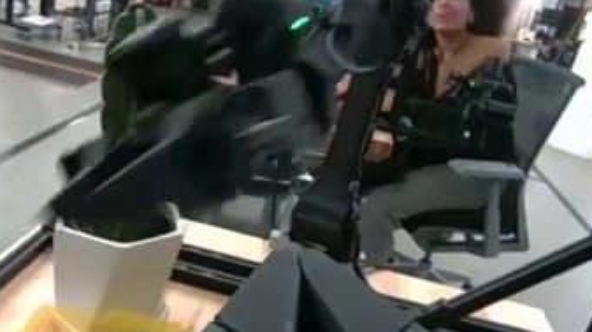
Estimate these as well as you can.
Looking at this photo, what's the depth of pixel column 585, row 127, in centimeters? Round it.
522 cm
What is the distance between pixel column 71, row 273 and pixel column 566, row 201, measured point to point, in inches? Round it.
168 in
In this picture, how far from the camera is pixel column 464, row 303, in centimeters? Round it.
73 cm
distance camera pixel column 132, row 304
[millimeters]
577 mm
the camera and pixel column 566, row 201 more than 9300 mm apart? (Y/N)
N
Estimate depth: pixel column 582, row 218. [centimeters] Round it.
396 cm
